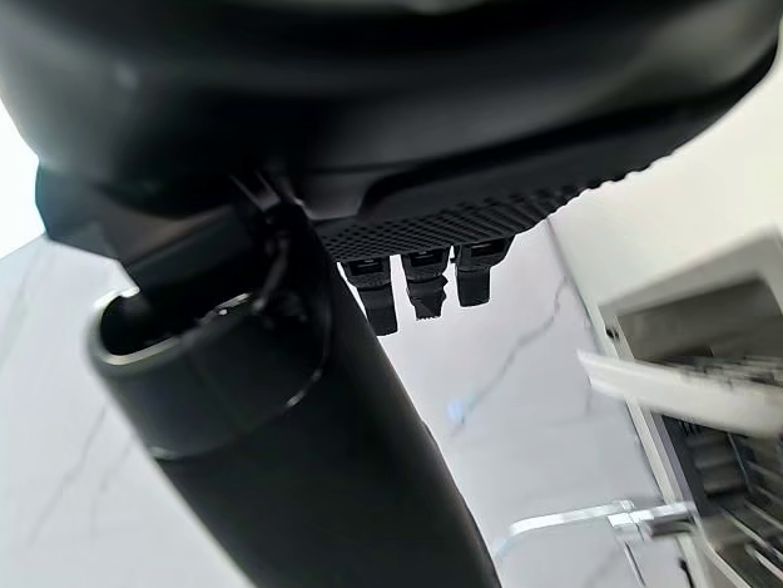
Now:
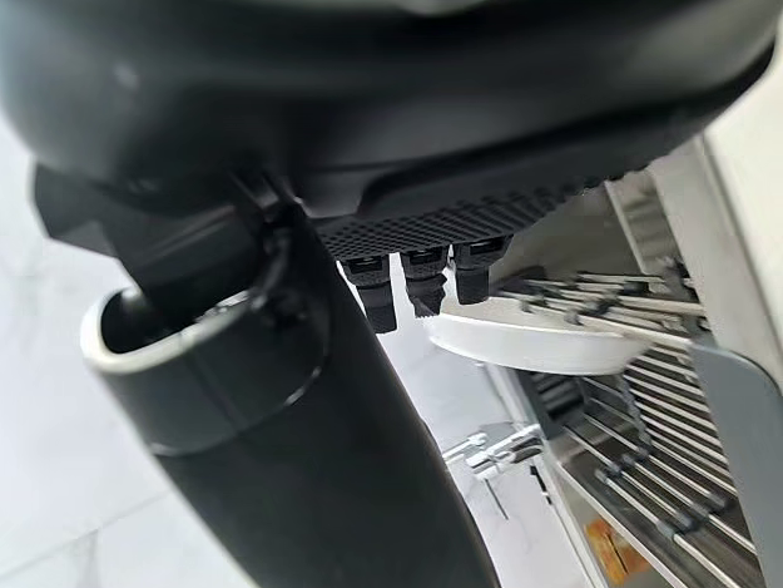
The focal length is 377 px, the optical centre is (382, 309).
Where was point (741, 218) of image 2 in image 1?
out of view
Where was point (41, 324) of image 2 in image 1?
hidden
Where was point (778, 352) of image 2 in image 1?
out of view
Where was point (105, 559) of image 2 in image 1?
hidden
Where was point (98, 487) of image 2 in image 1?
hidden
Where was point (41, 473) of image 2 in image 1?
hidden
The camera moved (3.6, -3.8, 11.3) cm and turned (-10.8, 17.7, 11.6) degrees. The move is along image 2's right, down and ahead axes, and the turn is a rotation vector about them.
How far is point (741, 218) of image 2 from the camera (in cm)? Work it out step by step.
Same point in image 1: out of view, so can't triangulate
Depth ≈ 11.9 cm
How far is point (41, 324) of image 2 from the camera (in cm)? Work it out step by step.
Same point in image 1: hidden, so can't triangulate
Depth ≈ 55.1 cm
